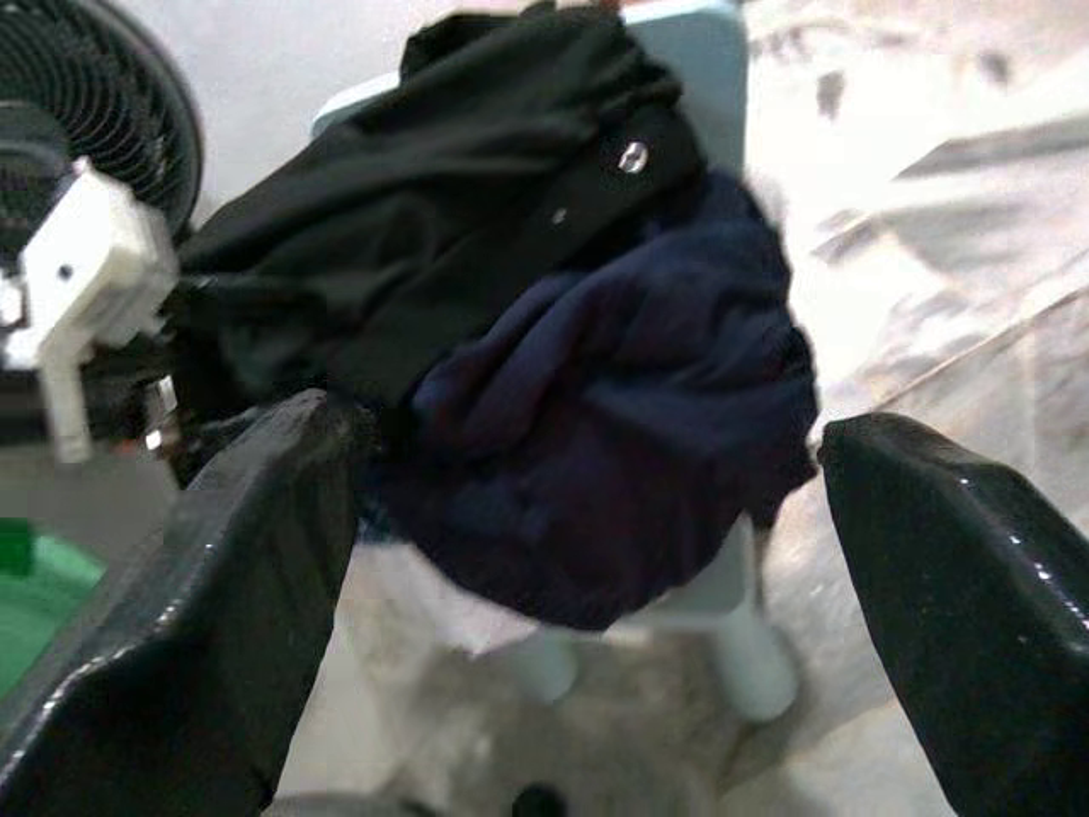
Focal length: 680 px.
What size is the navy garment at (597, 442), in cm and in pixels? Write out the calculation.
Actual span ≈ 23.4 cm
Edges: (433, 560), (787, 306)
Span in the image = √((787 - 433)² + (560 - 306)²) = 436 px
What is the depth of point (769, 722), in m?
0.760
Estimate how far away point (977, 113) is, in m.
1.138
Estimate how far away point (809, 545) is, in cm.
84.2
